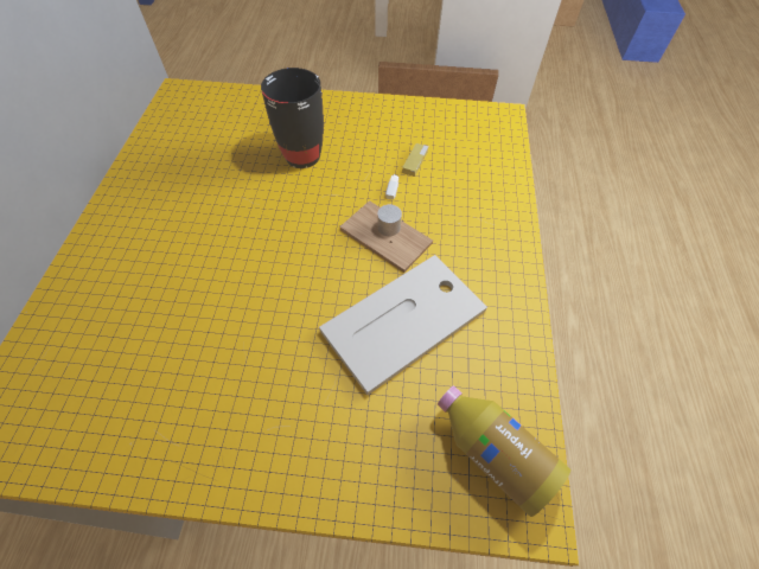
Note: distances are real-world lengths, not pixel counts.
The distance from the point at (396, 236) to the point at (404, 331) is 0.167 m.
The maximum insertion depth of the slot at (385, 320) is 0.005 m.
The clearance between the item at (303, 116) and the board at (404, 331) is 0.275 m.
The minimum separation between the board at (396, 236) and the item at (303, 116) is 0.129 m.
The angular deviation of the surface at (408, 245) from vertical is 90°.
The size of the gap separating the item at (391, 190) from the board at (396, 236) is 0.026 m.
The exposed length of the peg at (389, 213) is 0.032 m.
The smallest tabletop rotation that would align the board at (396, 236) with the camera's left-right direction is 39°.
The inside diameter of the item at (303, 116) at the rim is 0.088 m.
